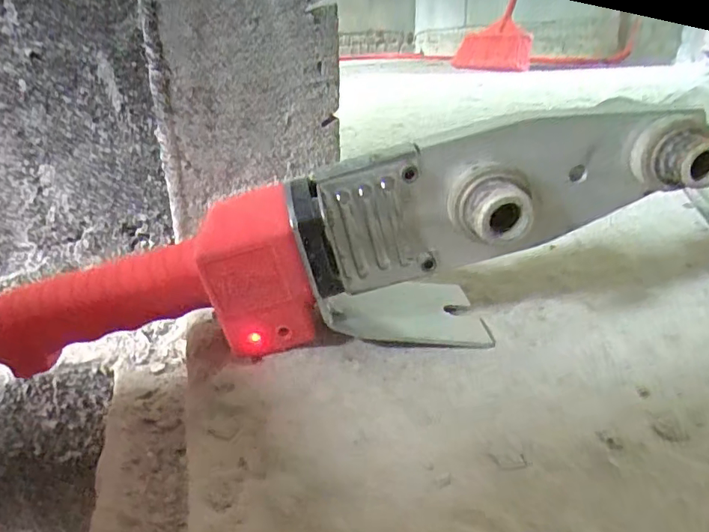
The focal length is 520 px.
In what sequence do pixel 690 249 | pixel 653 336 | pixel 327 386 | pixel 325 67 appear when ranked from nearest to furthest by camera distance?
pixel 327 386 < pixel 653 336 < pixel 325 67 < pixel 690 249

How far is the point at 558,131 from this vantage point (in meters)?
0.233

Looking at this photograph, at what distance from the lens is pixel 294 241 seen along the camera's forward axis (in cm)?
22.3

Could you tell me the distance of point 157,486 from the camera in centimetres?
25.4

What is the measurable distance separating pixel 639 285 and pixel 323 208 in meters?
0.194

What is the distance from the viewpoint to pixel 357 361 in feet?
0.790

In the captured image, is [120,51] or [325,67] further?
[120,51]

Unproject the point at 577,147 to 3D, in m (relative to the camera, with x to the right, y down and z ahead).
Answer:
(0.097, -0.052, 0.237)

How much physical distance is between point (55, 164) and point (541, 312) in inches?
13.85

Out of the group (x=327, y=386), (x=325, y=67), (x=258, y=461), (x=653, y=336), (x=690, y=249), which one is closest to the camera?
(x=258, y=461)

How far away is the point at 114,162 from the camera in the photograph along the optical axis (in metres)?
0.389

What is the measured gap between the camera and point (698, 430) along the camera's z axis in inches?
8.01

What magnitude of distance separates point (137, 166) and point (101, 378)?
0.530ft

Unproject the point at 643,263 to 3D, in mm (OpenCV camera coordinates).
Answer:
(175, -2, 331)

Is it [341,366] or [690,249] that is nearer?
[341,366]

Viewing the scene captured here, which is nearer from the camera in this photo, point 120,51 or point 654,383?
point 654,383

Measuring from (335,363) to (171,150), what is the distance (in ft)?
0.545

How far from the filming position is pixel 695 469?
0.186 meters

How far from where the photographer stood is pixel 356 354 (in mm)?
245

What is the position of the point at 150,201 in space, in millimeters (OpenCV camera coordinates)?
(-163, -52, 406)

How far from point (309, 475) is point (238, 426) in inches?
1.92

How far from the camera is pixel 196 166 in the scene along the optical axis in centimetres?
31.5
